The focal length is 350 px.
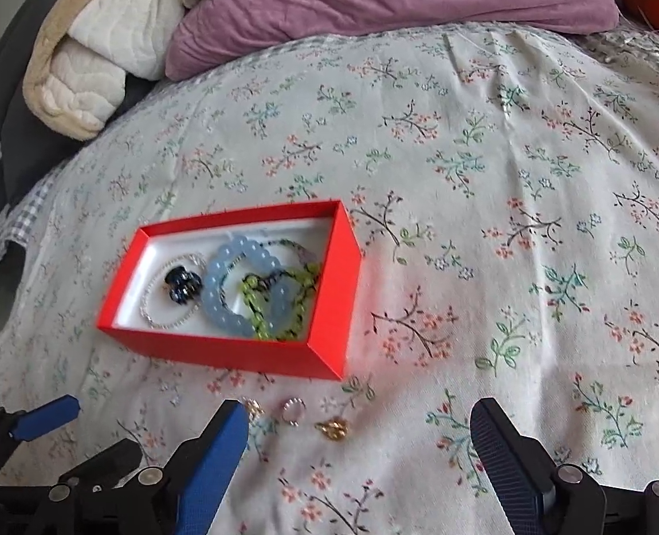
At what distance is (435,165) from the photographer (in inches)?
10.60

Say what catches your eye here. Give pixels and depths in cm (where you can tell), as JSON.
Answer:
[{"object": "charm", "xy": [252, 408]}, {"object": "ring", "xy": [293, 411]}, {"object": "box", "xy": [222, 349], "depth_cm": 19.2}]

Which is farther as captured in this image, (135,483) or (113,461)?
(113,461)

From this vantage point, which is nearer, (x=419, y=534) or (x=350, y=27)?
(x=419, y=534)

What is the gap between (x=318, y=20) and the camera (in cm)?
47.8

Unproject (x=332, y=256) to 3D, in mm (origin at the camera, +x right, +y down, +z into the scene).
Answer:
(1, -6, 191)

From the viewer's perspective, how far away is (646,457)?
0.350 feet

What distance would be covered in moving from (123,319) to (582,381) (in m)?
0.31

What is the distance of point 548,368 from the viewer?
0.17 m

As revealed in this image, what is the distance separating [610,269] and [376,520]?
8.33 inches

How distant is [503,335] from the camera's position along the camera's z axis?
0.18 meters

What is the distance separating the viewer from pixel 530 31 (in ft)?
1.24

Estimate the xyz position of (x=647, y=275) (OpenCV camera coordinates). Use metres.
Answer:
(0.211, -0.003, 0.165)

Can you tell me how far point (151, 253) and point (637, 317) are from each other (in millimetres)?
358

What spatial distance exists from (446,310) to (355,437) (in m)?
0.09

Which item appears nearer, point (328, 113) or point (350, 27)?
point (328, 113)

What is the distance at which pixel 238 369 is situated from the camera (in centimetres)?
22.6

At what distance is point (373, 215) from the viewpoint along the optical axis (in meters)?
0.26
